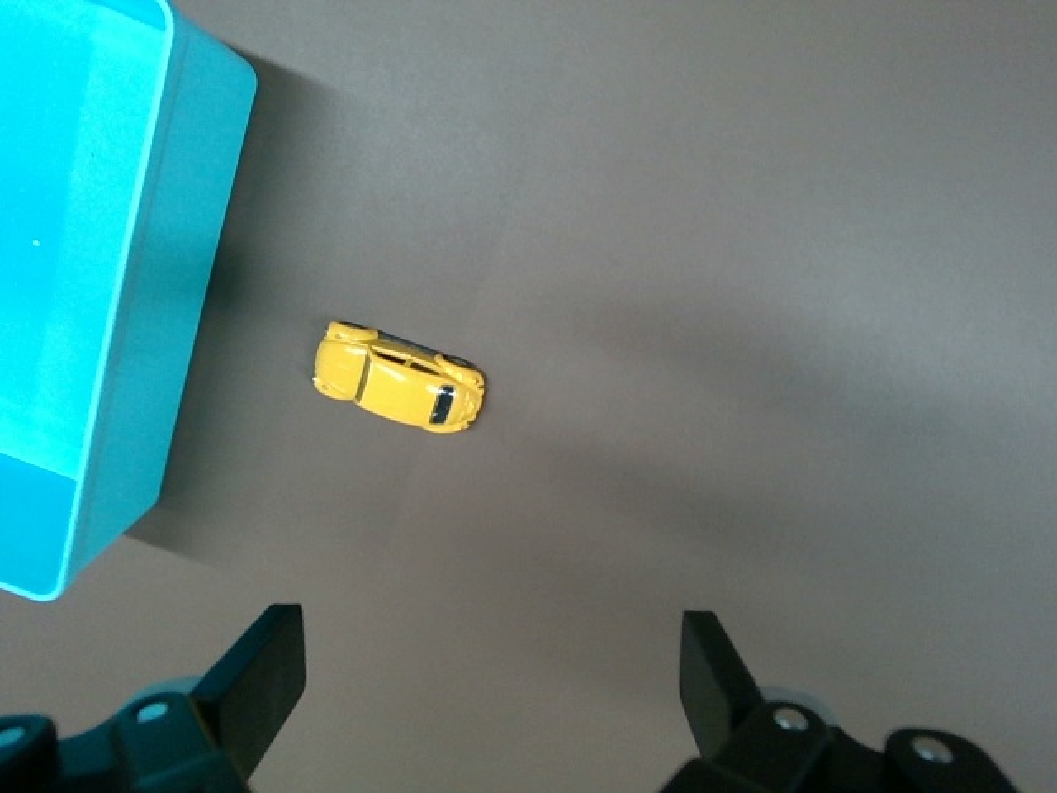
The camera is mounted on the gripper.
gripper aperture needed for the yellow beetle car in m? A rough figure will do. 0.05 metres
Depth estimate for the turquoise bin, please. (Unit: m) A rough figure will do. 0.37 metres
If you measured the yellow beetle car with a tape, what would you get along its longest side in m? A rough figure will do. 0.10 metres
distance camera the yellow beetle car
(Unit: m) A rough figure will do. 0.38 metres
